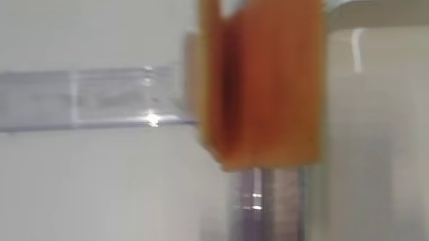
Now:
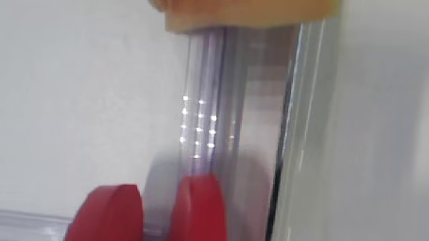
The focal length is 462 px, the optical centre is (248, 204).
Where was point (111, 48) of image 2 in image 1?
[183, 182]
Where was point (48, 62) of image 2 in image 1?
[146, 198]
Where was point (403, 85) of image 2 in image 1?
[369, 171]
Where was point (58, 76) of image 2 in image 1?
[152, 205]
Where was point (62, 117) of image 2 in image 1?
[158, 230]
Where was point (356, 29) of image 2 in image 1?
[332, 143]
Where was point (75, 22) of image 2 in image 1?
[159, 171]
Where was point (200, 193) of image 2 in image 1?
out of view
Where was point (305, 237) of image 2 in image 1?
out of view
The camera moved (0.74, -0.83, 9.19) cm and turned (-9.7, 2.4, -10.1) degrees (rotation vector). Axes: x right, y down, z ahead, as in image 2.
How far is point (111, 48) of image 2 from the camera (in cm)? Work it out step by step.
Same point in image 1: (183, 182)
Lens distortion: small
Without the rotation = (183, 182) rotated by (9.7, -2.4, 10.1) degrees = (173, 89)
Disparity in x = 173 - 111 = 62 px
Pixels from centre = 173 - 248 = -75 px
Depth = (focal length * move right - pixels from centre * move ahead) / disparity = (462 * 0.74 - (-75) * 9.19) / 62 = (341.88 - (-689.25)) / 62 = 1031.13 / 62 = 16.6 cm
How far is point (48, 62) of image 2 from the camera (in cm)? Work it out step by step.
Same point in image 1: (146, 198)
Lens distortion: small
Without the rotation = (146, 198) rotated by (9.7, -2.4, 10.1) degrees = (133, 98)
Disparity in x = 133 - 48 = 85 px
Pixels from centre = 133 - 248 = -115 px
Depth = (focal length * move right - pixels from centre * move ahead) / disparity = (462 * 0.74 - (-115) * 9.19) / 85 = (341.88 - (-1056.85)) / 85 = 1398.73 / 85 = 16.5 cm
